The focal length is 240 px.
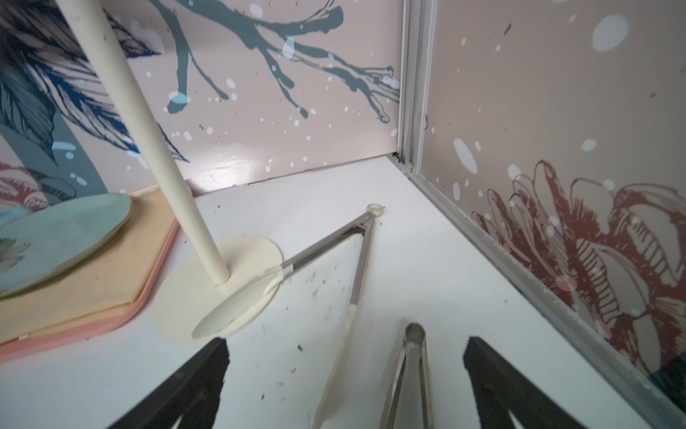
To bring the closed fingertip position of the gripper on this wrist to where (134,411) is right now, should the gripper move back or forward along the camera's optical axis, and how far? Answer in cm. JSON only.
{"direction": "back", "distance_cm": 3.2}

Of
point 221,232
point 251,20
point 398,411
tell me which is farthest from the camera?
point 251,20

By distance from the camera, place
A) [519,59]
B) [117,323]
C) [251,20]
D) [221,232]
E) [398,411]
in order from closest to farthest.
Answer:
[398,411]
[117,323]
[519,59]
[221,232]
[251,20]

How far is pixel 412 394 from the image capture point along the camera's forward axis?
181 mm

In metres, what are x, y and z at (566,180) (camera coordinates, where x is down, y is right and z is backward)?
(-0.030, 0.231, -0.250)

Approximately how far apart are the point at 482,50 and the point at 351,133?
0.266m

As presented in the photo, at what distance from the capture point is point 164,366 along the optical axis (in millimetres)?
212

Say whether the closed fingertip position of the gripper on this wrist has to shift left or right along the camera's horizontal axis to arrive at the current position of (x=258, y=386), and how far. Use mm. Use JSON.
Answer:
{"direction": "left", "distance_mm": 70}

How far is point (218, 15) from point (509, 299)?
1.721 feet

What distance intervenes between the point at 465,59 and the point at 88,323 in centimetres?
53.1

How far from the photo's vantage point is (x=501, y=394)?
2.82 inches

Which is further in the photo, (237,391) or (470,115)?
(470,115)

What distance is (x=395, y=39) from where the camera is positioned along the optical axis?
45.1 cm

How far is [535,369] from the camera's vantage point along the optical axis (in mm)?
189

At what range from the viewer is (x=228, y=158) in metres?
0.471

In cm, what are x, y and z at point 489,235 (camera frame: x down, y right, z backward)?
(3.3, 22.1, -36.7)

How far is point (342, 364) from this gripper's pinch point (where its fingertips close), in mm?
127

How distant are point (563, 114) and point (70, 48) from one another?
632 millimetres

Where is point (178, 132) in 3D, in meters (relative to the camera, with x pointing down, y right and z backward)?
(-0.133, -0.297, -0.432)

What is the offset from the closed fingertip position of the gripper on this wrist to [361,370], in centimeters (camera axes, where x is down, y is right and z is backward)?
(7.1, 1.3, -10.2)

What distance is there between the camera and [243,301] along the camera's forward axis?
9.63 inches

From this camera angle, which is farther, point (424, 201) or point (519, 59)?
point (424, 201)

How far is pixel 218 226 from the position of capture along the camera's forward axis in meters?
0.360

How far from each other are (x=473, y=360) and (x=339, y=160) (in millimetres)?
479

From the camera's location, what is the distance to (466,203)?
407 mm

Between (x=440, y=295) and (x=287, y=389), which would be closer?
(x=287, y=389)

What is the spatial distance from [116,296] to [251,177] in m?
0.287
